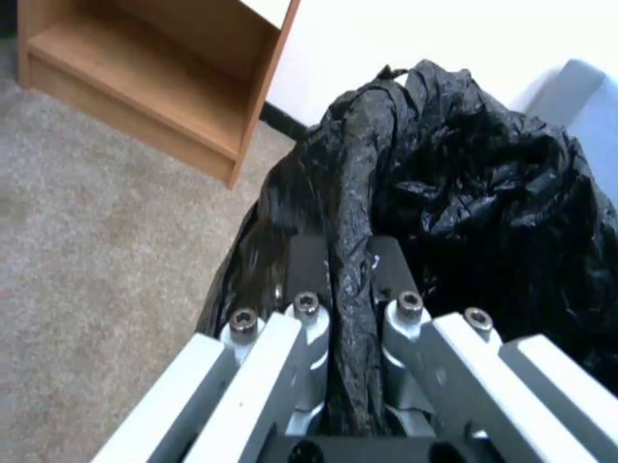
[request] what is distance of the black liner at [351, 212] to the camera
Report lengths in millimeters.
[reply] 101 millimeters
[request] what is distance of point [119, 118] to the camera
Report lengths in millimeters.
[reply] 595 millimeters
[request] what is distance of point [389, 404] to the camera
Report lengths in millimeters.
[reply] 79 millimeters
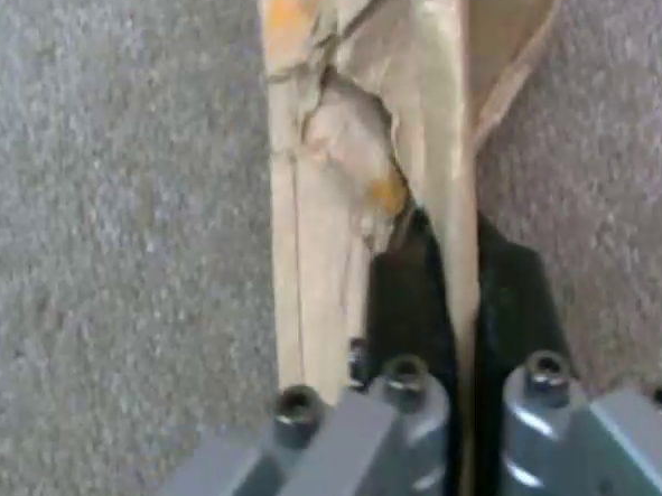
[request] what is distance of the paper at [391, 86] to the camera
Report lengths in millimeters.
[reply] 129 millimeters
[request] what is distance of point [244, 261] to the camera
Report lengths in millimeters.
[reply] 165 millimeters
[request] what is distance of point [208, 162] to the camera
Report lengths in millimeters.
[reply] 169 millimeters
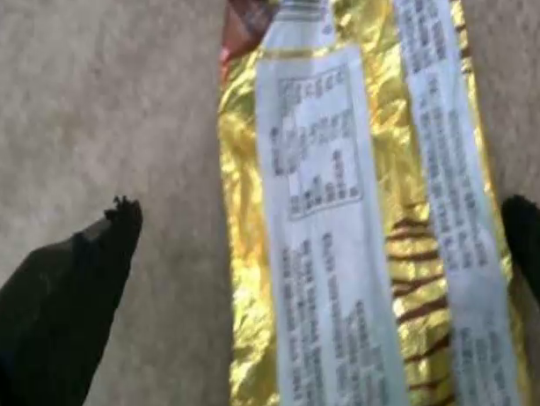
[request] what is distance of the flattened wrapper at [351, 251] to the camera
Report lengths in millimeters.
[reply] 115 millimeters
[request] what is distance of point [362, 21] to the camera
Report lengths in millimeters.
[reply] 126 millimeters
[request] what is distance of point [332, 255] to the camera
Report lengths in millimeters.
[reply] 116 millimeters
